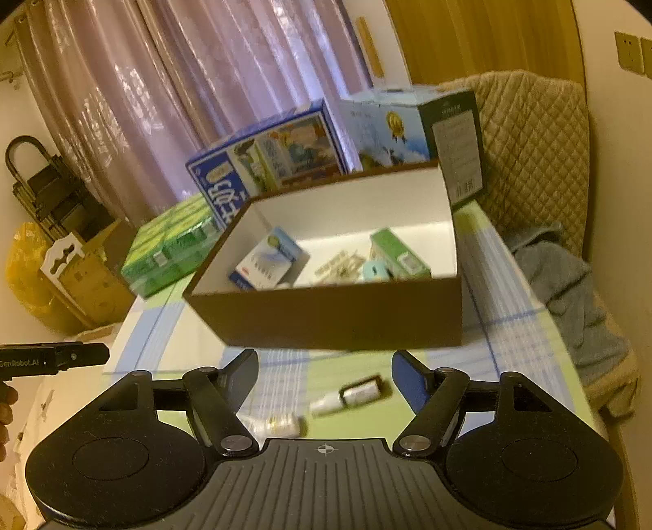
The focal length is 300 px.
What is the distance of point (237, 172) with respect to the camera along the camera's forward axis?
530mm

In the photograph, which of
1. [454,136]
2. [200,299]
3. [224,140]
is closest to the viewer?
[200,299]

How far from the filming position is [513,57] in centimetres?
44.7

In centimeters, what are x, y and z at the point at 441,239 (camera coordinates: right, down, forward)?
(18.7, -6.8, 46.3)

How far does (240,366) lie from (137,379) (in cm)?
4.3

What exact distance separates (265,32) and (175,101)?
0.562 meters

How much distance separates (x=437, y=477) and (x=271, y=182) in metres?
0.560

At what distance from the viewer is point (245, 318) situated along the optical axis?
0.377 m

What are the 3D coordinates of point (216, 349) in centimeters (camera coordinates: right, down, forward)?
(-17.4, 10.8, 46.0)

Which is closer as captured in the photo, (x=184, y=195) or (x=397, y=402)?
(x=397, y=402)

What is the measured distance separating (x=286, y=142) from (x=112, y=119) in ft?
4.981

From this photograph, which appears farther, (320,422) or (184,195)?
(184,195)

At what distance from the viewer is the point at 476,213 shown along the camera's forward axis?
0.478 metres

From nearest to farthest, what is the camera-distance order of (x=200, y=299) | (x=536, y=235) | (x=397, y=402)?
1. (x=397, y=402)
2. (x=200, y=299)
3. (x=536, y=235)

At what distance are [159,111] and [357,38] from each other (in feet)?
3.476

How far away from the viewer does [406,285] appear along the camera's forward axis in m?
0.269

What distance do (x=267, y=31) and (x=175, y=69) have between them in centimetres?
47.5

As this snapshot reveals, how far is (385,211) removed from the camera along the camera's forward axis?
1.638 feet

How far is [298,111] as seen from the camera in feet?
1.556

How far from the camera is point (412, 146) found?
1.454ft

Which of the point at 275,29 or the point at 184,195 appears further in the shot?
the point at 184,195

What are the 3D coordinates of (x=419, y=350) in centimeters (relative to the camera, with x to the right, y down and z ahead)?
(11.1, 8.1, 34.2)

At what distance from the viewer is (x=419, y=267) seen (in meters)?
0.355
